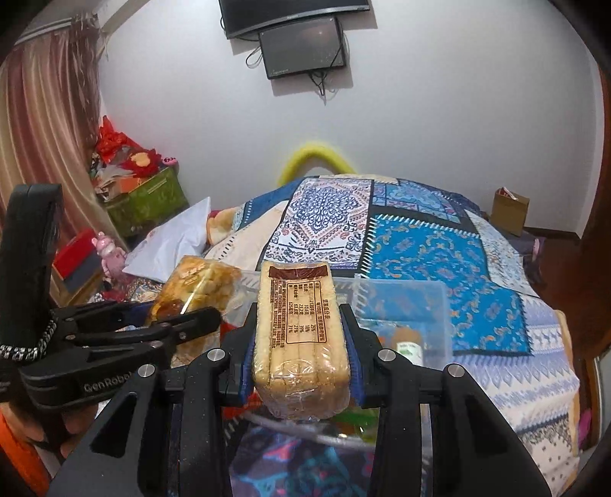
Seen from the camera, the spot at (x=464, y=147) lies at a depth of 927mm.
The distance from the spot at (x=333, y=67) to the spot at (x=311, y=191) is 815mm.
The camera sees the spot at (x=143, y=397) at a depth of 50mm.
